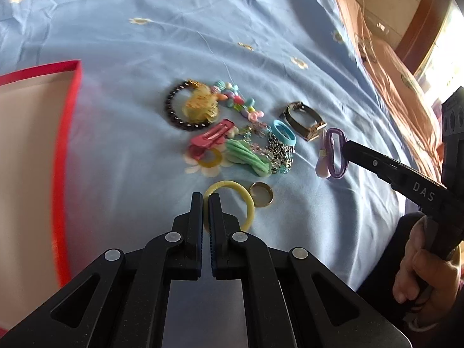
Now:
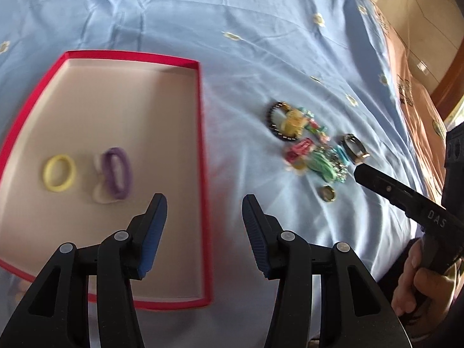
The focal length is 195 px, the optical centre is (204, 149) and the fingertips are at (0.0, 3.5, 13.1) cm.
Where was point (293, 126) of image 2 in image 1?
[198, 108]
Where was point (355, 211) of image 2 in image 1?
[311, 211]
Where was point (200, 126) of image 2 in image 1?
[61, 137]
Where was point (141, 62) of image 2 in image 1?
[29, 78]
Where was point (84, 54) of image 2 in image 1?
out of view
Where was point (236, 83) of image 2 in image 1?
[130, 72]
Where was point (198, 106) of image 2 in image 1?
[64, 112]
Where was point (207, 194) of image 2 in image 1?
[65, 229]
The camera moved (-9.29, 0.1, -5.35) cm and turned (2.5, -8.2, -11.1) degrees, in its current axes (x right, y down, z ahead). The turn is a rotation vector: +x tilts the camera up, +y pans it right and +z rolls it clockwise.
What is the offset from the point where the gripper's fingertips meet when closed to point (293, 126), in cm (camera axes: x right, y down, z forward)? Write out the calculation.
Match in image 1: (198, 108)
Lens distortion: too large to triangulate
Depth by eye: about 24.5 cm
Right of the camera: about 12.1 cm
Down from the camera: about -3.1 cm
Offset = (right, down, depth) - fingertips = (12.1, -3.1, 24.5) - (0.0, 3.5, 13.1) = (12.1, -6.6, 11.4) cm
Would the fingertips close on that exact spot? no
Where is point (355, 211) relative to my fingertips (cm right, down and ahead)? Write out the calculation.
Match in image 1: (311, 211)
Lens distortion: too large to triangulate
Depth by eye: about 19.0 cm
Right of the camera: about 20.0 cm
Down from the camera: about 8.3 cm
Offset = (right, down, depth) - fingertips = (20.0, 8.3, 19.0) - (0.0, 3.5, 13.1) = (20.0, 4.8, 5.9) cm
Would the fingertips close on that exact spot? no
